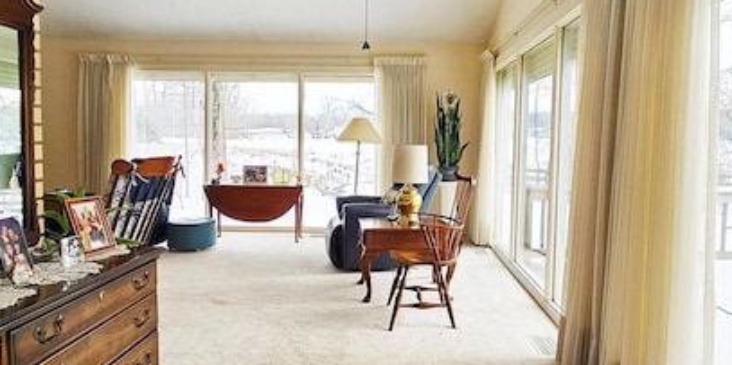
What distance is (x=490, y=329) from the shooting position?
3.19m

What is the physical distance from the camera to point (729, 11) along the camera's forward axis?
1.71m

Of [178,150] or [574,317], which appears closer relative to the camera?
[574,317]

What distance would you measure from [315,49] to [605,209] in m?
4.28

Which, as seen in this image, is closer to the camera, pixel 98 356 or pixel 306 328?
pixel 98 356

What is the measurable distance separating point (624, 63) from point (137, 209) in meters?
2.31

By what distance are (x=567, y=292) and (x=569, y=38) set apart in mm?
1725

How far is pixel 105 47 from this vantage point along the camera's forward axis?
581 centimetres

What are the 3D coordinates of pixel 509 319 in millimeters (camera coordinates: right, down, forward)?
(944, 895, 3386)

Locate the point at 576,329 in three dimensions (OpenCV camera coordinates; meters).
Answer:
(1.02, 0.71, 2.51)

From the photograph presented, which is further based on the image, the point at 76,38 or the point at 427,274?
the point at 76,38

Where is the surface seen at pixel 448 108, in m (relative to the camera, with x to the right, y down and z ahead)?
(0.94, -0.85, 5.69)

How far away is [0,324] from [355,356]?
191cm

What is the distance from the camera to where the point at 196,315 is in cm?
334

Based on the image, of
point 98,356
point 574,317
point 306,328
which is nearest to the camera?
point 98,356

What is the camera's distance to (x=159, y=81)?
5948 mm

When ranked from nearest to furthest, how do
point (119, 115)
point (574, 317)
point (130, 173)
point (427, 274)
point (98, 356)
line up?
point (98, 356) < point (130, 173) < point (574, 317) < point (427, 274) < point (119, 115)

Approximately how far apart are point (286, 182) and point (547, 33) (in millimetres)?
3418

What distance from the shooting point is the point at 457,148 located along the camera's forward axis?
18.2ft

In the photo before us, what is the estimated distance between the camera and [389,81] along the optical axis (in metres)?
5.75

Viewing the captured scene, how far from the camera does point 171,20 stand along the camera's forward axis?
214 inches

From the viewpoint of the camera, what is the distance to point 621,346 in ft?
6.93

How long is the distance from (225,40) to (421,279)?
3.67 meters
